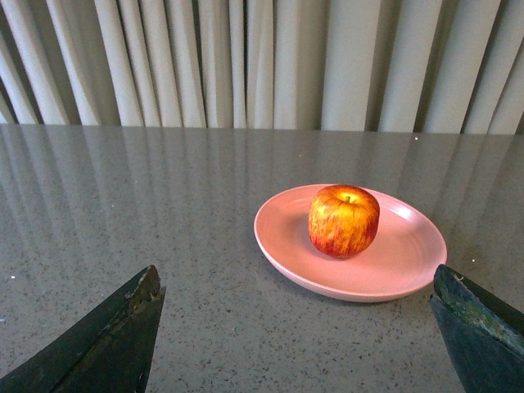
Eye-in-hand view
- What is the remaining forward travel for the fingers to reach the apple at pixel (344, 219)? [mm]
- Approx. 172 millimeters
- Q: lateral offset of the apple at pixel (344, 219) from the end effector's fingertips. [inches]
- Right by 2.6 inches
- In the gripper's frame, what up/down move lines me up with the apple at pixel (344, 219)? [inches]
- Down by 3.7 inches
